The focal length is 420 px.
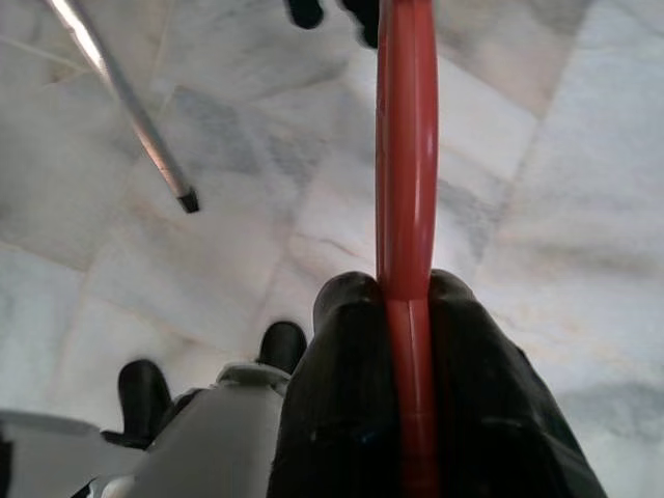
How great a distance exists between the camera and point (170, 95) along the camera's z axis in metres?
0.669

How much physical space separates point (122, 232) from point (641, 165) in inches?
31.53

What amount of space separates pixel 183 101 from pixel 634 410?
83.2cm

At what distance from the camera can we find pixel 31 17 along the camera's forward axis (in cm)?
70.2

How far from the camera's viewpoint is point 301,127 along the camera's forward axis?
2.146 feet

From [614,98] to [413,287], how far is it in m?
0.737

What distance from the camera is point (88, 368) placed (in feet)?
2.087

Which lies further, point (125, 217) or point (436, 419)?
point (125, 217)

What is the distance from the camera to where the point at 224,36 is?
2.215 ft

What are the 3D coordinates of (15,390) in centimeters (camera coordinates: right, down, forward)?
(-48.8, 22.8, 64.1)

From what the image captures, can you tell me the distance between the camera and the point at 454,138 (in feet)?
2.105

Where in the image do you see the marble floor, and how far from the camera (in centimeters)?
[208, 208], 64.9 centimeters

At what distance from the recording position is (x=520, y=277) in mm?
623

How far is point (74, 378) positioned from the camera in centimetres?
63.7

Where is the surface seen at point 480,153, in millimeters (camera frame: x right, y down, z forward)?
(227, -137, 638)

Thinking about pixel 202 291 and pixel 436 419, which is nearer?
pixel 436 419

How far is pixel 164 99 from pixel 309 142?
24.5 cm
